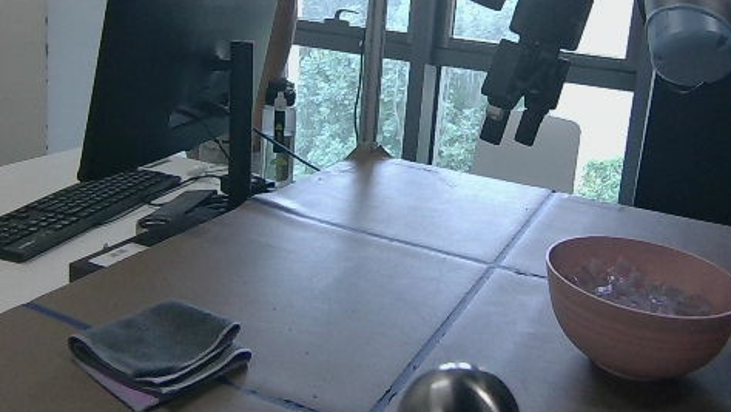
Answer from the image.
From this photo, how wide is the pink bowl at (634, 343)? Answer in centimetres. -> 16.8cm
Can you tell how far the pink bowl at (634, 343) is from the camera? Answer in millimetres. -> 660mm
